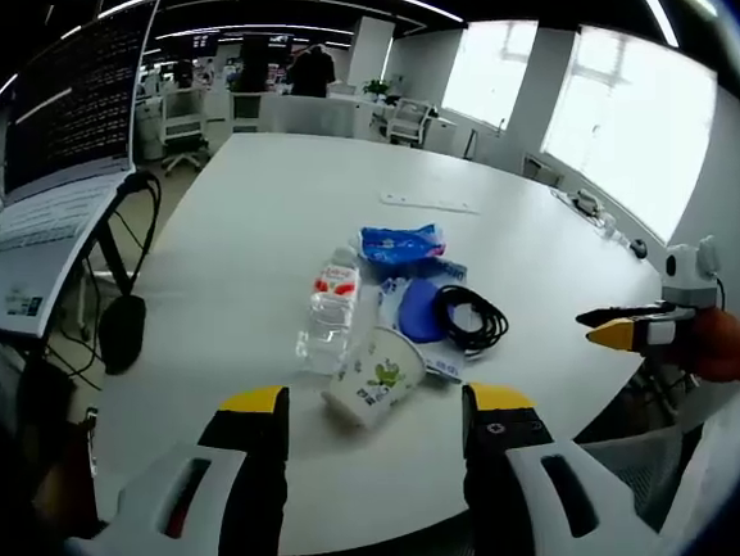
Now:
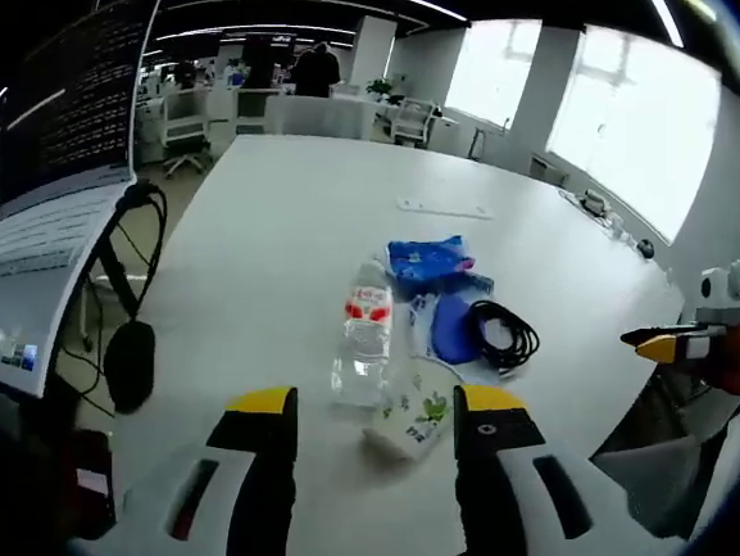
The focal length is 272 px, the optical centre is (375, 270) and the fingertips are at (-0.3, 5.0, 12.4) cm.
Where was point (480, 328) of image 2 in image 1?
[448, 311]
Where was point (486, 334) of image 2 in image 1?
[455, 317]
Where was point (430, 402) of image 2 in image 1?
[382, 368]
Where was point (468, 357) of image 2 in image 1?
[434, 338]
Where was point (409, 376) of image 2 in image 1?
[367, 345]
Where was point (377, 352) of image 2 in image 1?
[338, 321]
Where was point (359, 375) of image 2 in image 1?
[320, 343]
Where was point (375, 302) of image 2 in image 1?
[341, 279]
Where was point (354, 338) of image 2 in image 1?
[319, 310]
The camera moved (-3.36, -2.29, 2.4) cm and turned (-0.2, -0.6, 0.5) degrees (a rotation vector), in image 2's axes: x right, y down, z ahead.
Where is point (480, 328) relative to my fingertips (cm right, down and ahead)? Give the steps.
Match in image 1: (448, 311)
Lens distortion: too large to triangulate
Depth ≈ 31.7 cm
Right of the camera ≈ 13.1 cm
Down from the camera ≈ 7.2 cm
Offset = (right, down, depth) − fingertips = (13.1, 7.2, 31.7) − (-0.3, 5.0, 12.4) = (13.4, 2.2, 19.3) cm
If I closed now, would that point be between the fingertips? no
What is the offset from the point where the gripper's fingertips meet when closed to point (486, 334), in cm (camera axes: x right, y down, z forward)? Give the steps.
Match in image 1: (455, 317)
Lens distortion: too large to triangulate
Depth ≈ 33.3 cm
Right of the camera ≈ 14.8 cm
Down from the camera ≈ 8.5 cm
Offset = (right, down, depth) − fingertips = (14.8, 8.5, 33.3) − (-0.3, 5.0, 12.4) = (15.1, 3.5, 20.9) cm
If I closed now, would that point be between the fingertips? no
